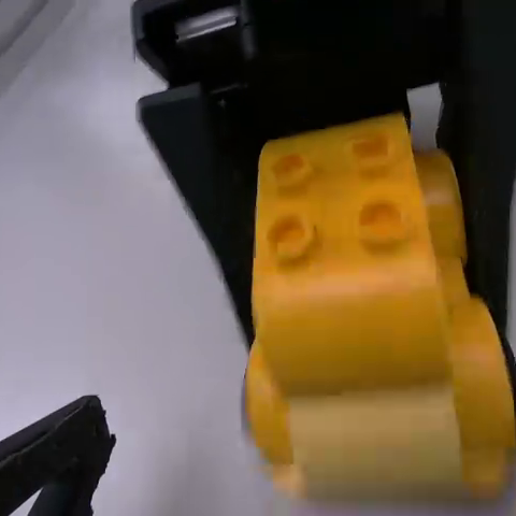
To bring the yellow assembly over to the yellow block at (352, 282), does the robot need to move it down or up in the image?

up

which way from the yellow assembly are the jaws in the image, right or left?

left

